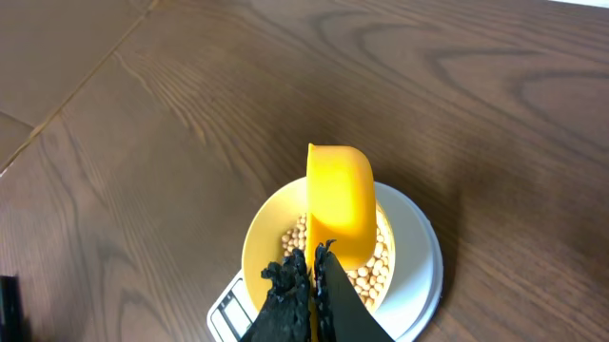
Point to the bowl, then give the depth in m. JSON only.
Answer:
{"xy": [271, 226], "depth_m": 0.264}

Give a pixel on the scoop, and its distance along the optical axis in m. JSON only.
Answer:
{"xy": [339, 202], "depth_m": 0.131}

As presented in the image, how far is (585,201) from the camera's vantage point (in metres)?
0.23

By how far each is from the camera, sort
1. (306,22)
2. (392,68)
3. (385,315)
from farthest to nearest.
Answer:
(306,22)
(392,68)
(385,315)

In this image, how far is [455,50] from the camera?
0.34m

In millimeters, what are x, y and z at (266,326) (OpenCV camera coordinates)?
(-7, 31, 61)

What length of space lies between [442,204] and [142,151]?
46.3 centimetres

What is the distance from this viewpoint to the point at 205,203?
1.320 feet

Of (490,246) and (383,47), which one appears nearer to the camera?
(490,246)

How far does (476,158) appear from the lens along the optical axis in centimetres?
28.1

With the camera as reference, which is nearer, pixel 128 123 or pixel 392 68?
pixel 392 68

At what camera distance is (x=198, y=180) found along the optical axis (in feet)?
1.40

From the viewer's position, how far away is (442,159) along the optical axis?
294 millimetres

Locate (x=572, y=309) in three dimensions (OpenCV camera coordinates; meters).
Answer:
(0.187, 0.097, 0.211)

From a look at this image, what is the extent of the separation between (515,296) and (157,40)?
0.75m

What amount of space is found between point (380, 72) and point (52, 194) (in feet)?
2.06

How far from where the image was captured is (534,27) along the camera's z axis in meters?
0.31

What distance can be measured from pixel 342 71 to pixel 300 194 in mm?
208

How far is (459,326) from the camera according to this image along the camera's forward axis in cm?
23.4
